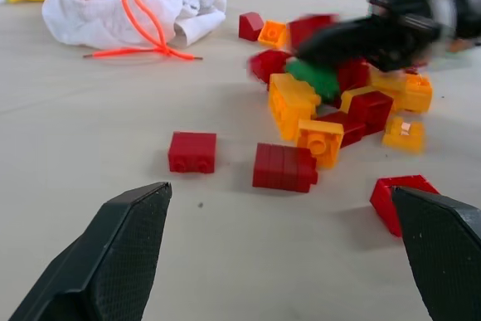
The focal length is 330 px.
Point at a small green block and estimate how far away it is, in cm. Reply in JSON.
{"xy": [321, 79], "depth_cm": 28.7}
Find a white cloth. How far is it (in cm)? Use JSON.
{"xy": [83, 13], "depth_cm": 37.9}
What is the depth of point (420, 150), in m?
0.279
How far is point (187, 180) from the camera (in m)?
0.230
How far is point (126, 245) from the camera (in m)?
0.068
